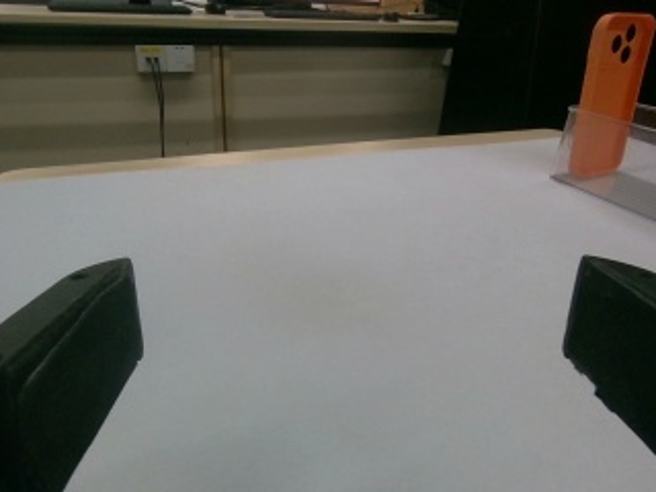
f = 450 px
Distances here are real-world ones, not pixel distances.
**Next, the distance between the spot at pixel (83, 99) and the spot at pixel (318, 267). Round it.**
1.31 m

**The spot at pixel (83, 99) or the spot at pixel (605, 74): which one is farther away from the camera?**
The spot at pixel (83, 99)

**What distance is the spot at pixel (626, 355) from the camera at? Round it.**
0.08 m

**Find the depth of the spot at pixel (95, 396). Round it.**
0.07 m

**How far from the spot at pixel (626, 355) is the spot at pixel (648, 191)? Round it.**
0.42 m

